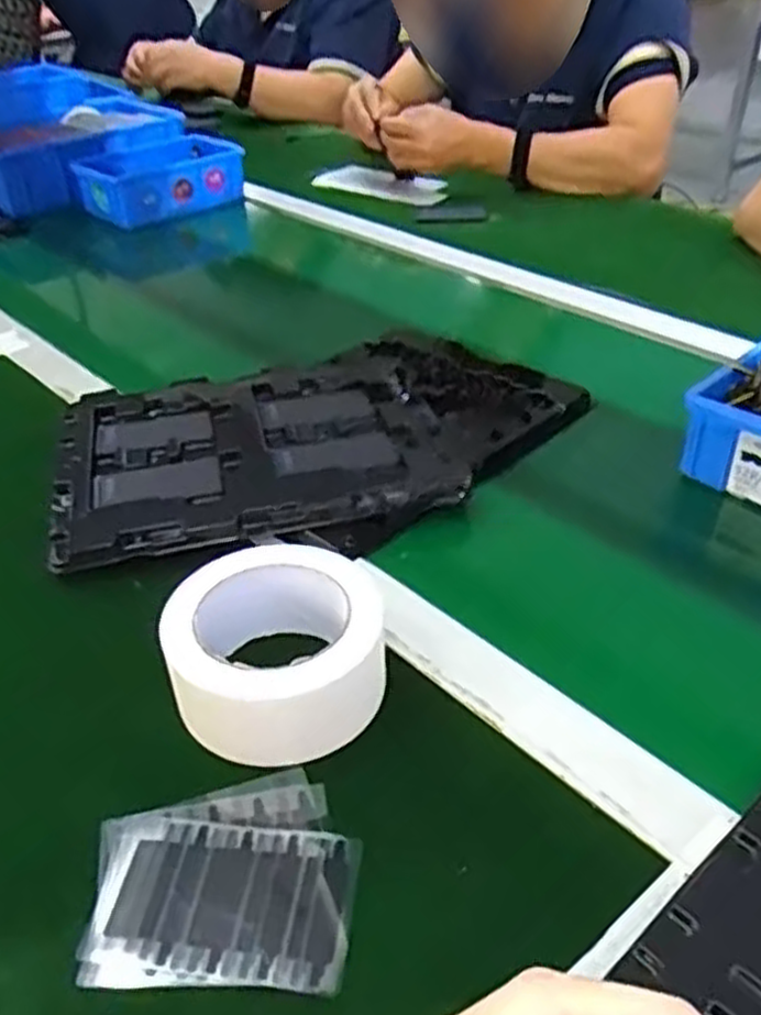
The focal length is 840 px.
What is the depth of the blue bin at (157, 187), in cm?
118.4
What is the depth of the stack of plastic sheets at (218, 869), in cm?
37.6
